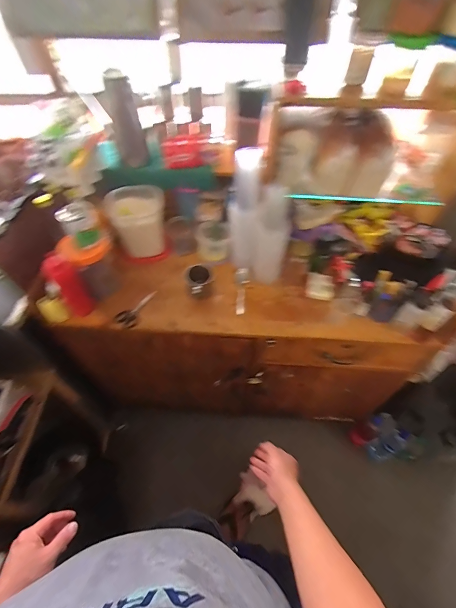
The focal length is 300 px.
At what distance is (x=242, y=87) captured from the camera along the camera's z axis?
83.5 cm

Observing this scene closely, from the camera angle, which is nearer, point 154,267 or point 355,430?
point 154,267

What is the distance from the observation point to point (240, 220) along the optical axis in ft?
2.956

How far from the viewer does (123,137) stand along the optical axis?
95.3 cm

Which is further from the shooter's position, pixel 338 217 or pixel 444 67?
pixel 338 217

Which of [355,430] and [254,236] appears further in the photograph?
[355,430]

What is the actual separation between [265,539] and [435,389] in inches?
34.94

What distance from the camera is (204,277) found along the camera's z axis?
908mm

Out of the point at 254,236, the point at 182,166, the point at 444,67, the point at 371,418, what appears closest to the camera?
the point at 444,67

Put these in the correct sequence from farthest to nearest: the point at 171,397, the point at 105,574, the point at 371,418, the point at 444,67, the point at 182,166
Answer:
the point at 371,418 > the point at 171,397 > the point at 182,166 > the point at 444,67 > the point at 105,574

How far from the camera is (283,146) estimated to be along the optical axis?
74.8 centimetres

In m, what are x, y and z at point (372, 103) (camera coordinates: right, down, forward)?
(0.336, -0.466, 0.704)

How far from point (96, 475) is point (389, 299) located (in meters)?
1.057

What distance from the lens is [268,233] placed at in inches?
35.11

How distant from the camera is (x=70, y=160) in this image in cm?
80.6

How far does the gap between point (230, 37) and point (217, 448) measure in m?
1.203

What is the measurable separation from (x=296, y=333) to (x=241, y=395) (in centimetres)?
45.1

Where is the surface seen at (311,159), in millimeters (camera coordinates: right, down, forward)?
(208, -361, 753)

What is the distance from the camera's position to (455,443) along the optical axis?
1.106 meters

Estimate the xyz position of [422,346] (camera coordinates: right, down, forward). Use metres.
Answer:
(0.554, 0.121, 0.862)

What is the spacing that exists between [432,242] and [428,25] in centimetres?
46.8

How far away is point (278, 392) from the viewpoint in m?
1.218

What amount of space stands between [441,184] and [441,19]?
1.253 feet
